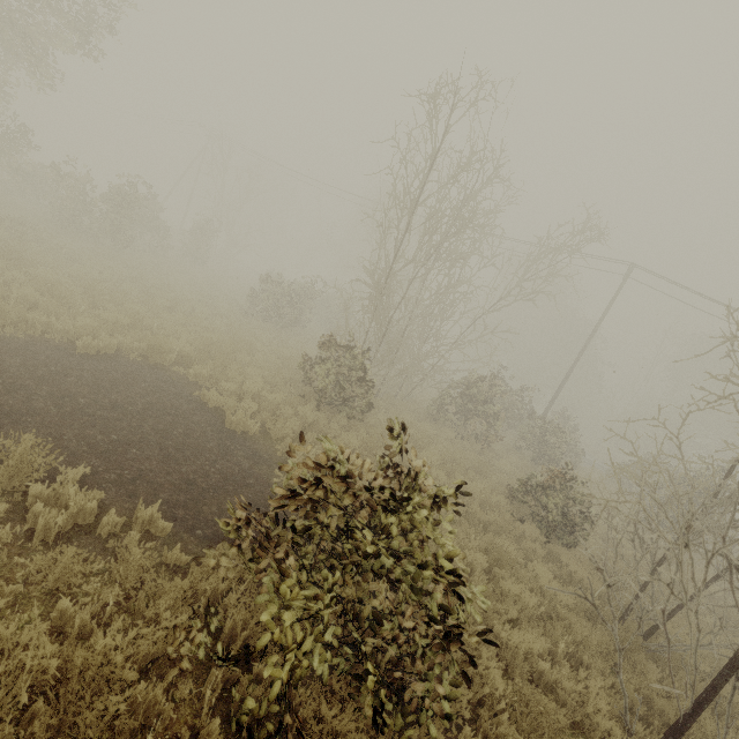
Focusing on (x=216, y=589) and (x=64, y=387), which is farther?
(x=64, y=387)

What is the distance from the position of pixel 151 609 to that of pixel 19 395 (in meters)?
4.93

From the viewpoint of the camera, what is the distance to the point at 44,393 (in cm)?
652

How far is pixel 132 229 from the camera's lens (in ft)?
65.2

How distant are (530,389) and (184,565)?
19666 mm

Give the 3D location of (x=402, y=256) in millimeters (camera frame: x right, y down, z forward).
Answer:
(1257, -4301, 14117)

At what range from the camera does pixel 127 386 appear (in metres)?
8.04

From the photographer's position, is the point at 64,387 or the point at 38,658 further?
the point at 64,387

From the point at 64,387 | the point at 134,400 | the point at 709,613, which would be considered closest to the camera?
the point at 64,387

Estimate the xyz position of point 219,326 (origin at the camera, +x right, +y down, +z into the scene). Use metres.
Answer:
(-5.99, -1.73, 14.80)

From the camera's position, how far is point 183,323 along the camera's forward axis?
1259 cm

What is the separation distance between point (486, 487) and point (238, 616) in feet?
27.3

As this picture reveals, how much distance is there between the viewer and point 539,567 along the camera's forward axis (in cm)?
789

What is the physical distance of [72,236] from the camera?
1711 cm

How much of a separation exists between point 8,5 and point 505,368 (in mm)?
25364

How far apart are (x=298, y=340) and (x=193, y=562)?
1475 centimetres

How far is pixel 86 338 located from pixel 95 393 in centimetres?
209

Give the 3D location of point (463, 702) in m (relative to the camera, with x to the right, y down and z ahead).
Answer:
(1.09, 3.86, 4.28)

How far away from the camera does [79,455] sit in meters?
5.53

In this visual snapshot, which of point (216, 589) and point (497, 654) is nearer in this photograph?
point (216, 589)

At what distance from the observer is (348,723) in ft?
10.6

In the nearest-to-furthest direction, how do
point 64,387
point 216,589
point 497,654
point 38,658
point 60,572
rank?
point 38,658 < point 60,572 < point 216,589 < point 497,654 < point 64,387

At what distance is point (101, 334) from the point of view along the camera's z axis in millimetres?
8922
